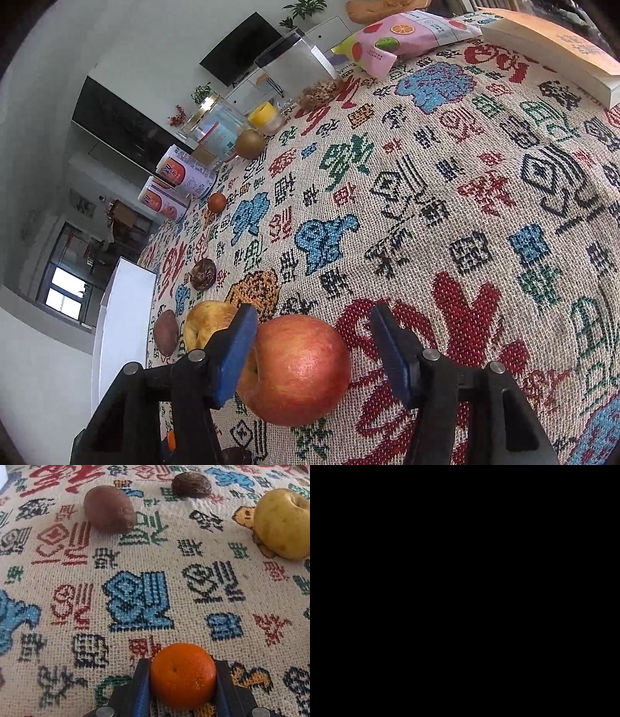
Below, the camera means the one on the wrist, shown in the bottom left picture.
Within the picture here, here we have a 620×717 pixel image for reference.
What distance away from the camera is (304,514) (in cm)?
16.2

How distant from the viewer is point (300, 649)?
134 mm

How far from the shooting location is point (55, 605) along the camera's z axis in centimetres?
15.3

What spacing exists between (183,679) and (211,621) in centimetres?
6.0

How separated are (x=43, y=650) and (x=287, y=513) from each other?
0.202 metres

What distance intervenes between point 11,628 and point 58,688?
0.182 ft

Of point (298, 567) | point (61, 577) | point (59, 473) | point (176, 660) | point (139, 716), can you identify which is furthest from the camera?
point (59, 473)

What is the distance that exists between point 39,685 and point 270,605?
0.529 ft

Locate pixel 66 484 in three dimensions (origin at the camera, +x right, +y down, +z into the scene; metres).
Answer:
(-0.117, -0.138, 0.275)

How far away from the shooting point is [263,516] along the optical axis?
183 millimetres

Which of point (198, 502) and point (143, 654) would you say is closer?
point (143, 654)

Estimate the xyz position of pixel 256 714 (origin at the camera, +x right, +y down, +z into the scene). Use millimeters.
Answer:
(34, 42, 69)

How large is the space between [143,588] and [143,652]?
0.048 m

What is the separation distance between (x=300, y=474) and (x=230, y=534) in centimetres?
34.2

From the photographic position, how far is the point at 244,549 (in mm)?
199

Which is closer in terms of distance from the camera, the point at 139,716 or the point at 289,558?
the point at 139,716

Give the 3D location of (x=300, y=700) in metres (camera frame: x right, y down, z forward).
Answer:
(0.085, 0.065, 0.112)

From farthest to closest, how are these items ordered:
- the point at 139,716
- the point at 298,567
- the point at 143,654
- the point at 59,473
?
the point at 59,473, the point at 298,567, the point at 143,654, the point at 139,716

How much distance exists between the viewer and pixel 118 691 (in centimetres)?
9.0

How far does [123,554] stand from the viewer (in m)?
0.186

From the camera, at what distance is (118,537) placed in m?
0.201

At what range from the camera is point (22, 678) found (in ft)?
0.386

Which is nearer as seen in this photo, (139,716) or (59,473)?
(139,716)
